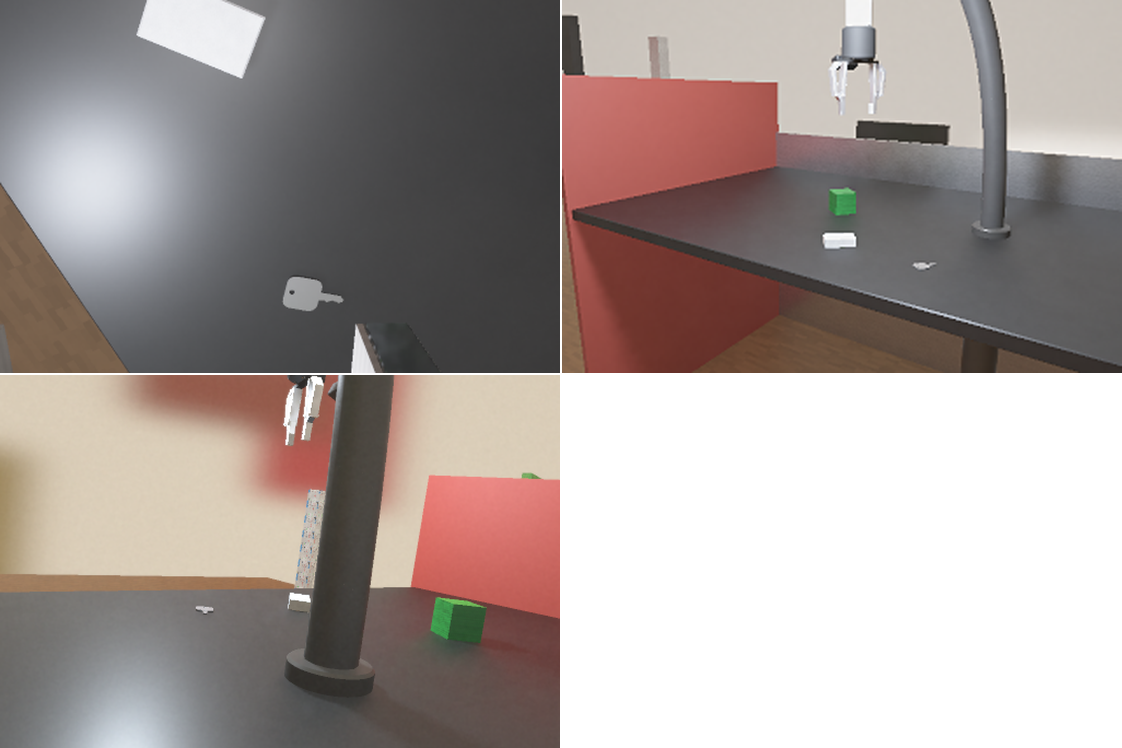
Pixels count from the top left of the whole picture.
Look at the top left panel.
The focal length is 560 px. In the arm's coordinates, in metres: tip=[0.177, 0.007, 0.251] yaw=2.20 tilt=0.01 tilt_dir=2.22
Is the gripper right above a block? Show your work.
Block: at (200, 24)
Spot straight below the gripper: (215, 107)
Gap right in the image ~ -0.007 m
Gap up in the image ~ 0.051 m
Image right, in the arm's axes = (cos(yaw), sin(yaw)) = (cos(2.20), sin(2.20)) = (-0.589, 0.808)
Image up, in the arm's axes = (-sin(yaw), cos(yaw)) = (-0.808, -0.589)
Move = gap right * image right + gap up * image up = -0.007 * (-0.589, 0.808) + 0.051 * (-0.808, -0.589) = (-0.037, -0.036) m
Goal = tip + move = (0.177, 0.007) + (-0.037, -0.036) = (0.140, -0.029) m
Length of the move = sqrt((-0.037)**2 + (-0.036)**2) = 0.052 m
Lined up (within 0.02 m)? 0.052 >= 0.02, so no
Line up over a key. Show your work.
Key: at (306, 293)
Spot straight below the gripper: (215, 107)
Gap right in the image ~ 0.067 m
Gap up in the image ~ -0.137 m
Image right, in the arm's axes = (cos(yaw), sin(yaw)) = (cos(2.20), sin(2.20)) = (-0.589, 0.808)
Image up, in the arm's axes = (-sin(yaw), cos(yaw)) = (-0.808, -0.589)
Move = gap right * image right + gap up * image up = 0.067 * (-0.589, 0.808) + (-0.137) * (-0.808, -0.589) = (0.071, 0.135) m
Goal = tip + move = (0.177, 0.007) + (0.071, 0.135) = (0.248, 0.142) m
Length of the move = sqrt(0.071**2 + 0.135**2) = 0.153 m
Already lined up (within 0.02 m)? 0.153 >= 0.02, so no
